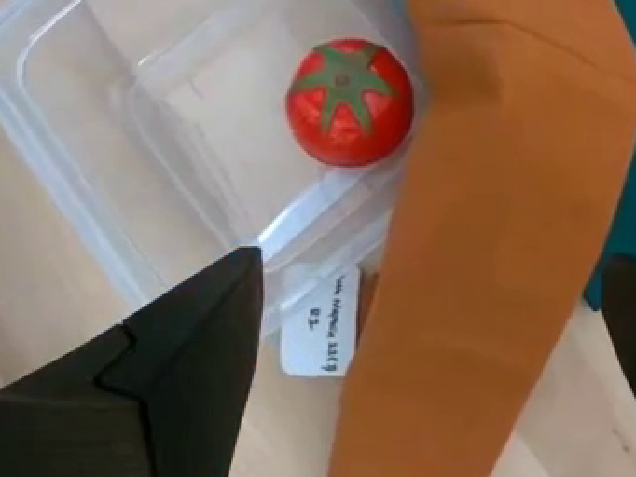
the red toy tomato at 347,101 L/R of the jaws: left
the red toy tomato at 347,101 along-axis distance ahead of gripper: 142 mm
